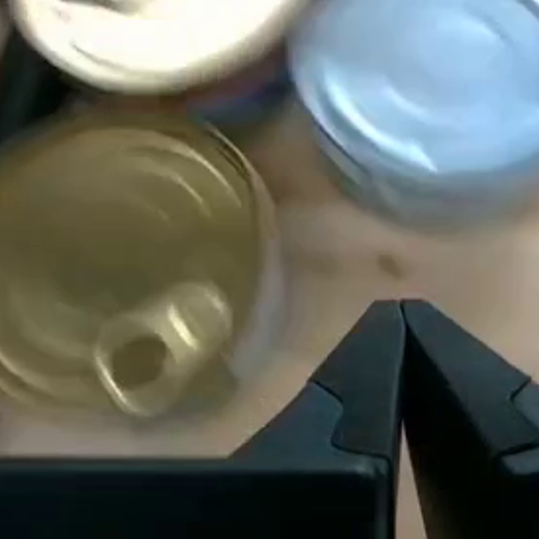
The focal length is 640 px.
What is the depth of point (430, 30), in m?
0.18
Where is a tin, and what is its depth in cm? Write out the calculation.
Pixel: (110, 300)
Edge pixels: (95, 410), (123, 113)
Size in pixels = sqrt((123 - 95)^2 + (410 - 113)^2) = 298 px
Real size: about 7.9 cm
Depth = focal length * real size / size in pixels = 640 * 7.9 / 298 = 17.0 cm
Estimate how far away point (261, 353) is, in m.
0.18
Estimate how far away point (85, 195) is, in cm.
16.6
